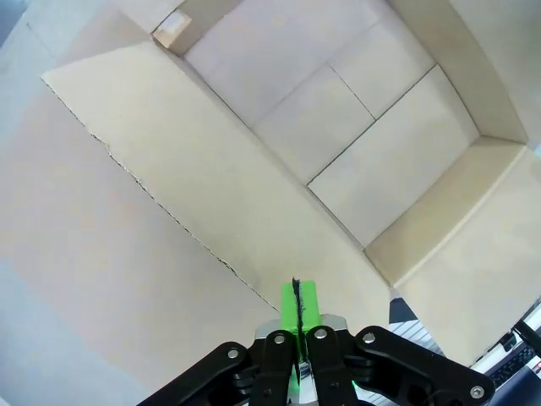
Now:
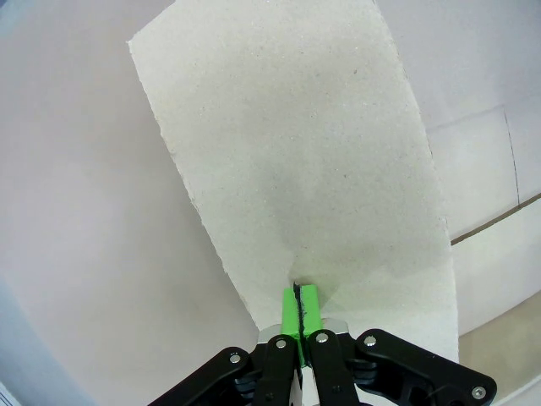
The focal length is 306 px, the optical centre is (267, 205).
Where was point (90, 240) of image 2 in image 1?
[117, 255]
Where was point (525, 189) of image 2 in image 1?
[376, 106]
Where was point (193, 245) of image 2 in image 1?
[178, 230]
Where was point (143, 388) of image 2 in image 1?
[189, 360]
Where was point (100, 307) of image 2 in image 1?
[138, 302]
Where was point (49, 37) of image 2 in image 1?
[48, 142]
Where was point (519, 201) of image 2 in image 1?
[374, 117]
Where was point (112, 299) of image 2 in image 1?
[144, 290]
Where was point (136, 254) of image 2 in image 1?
[148, 250]
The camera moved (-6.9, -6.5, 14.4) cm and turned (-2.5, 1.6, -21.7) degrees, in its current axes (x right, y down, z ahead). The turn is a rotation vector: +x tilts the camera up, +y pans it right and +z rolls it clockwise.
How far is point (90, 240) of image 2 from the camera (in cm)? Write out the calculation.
Match in image 1: (117, 255)
Lens distortion: too large to triangulate
Depth ≈ 25.8 cm
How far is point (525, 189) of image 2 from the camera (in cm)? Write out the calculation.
Match in image 1: (376, 106)
Lens distortion: too large to triangulate
Depth ≈ 20.5 cm
